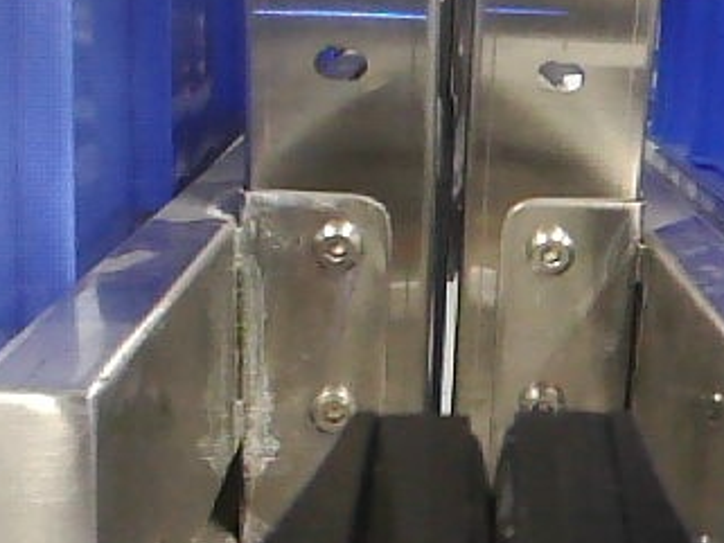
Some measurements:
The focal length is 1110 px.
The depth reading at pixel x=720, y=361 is 25.9 centimeters.
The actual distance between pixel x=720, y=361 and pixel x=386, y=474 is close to 17.8 centimeters.
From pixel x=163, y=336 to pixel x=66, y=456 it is 6.0 centimeters.
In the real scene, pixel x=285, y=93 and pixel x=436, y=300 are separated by 8.1 centimeters, point to point.
